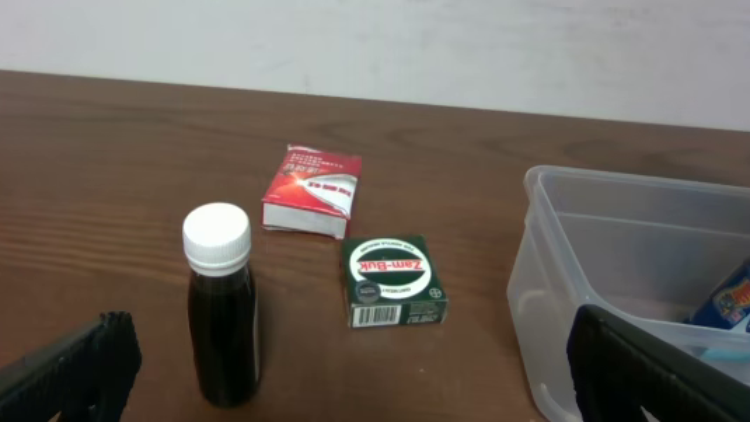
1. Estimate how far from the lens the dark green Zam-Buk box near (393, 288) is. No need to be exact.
Close to 30 cm.
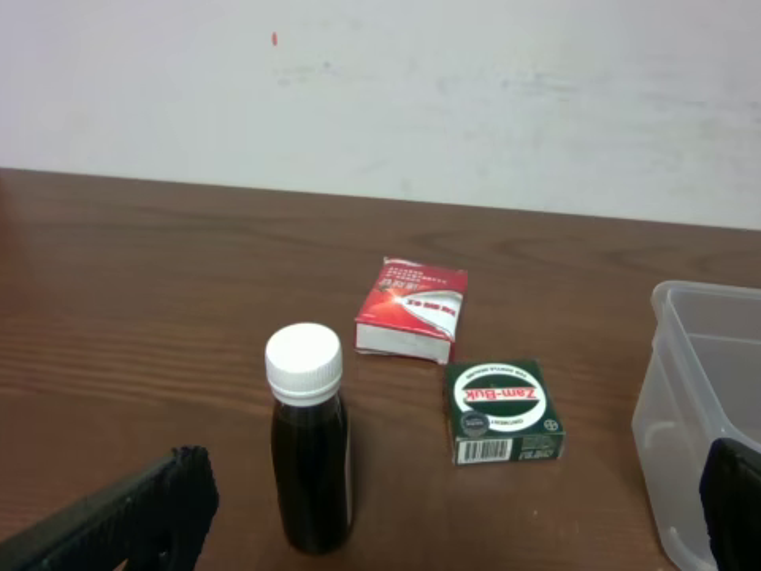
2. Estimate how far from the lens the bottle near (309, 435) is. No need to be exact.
Close to 21 cm.
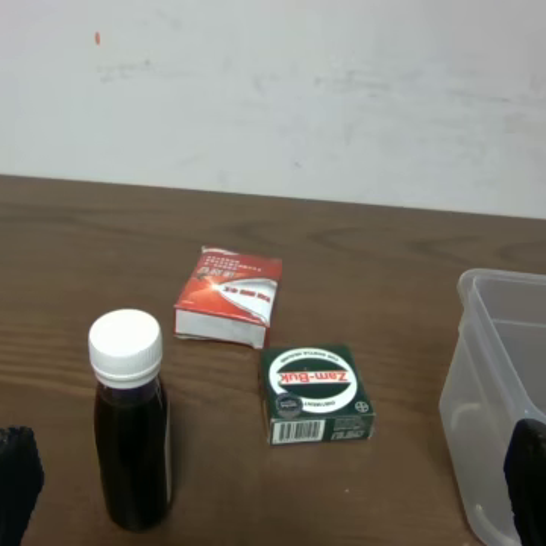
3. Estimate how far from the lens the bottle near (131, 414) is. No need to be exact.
Close to 21 cm.
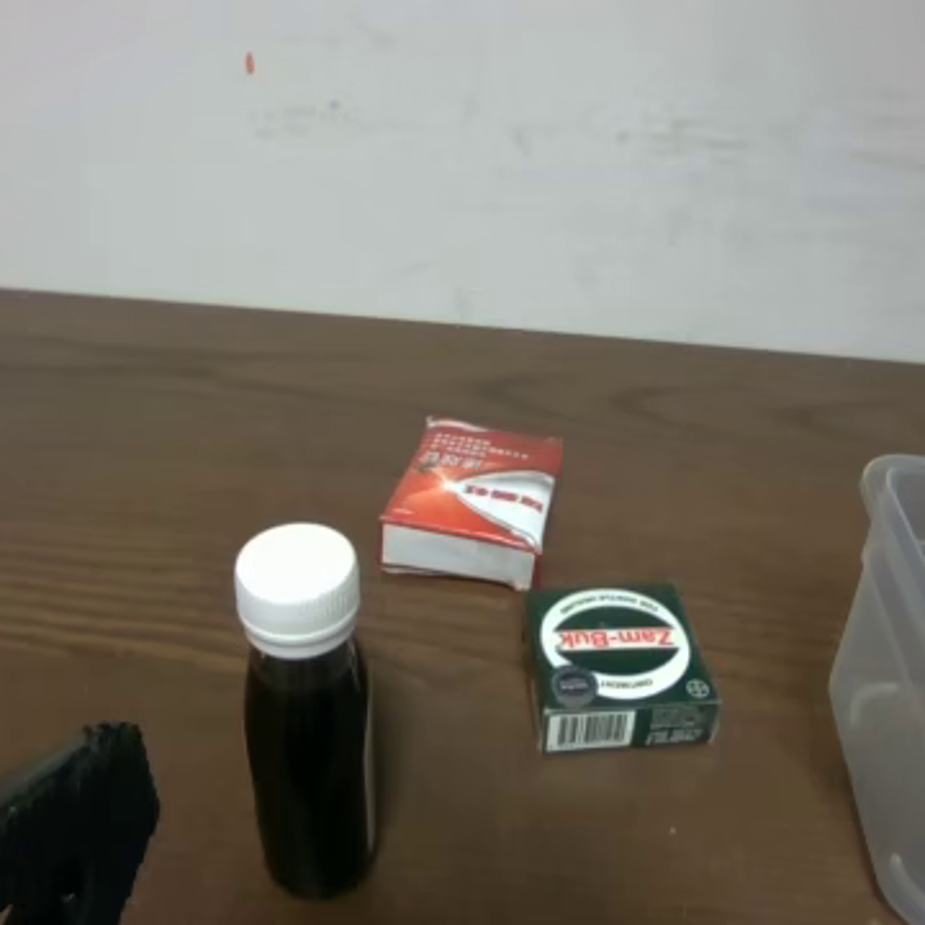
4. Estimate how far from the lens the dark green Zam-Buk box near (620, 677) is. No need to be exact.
Close to 30 cm.
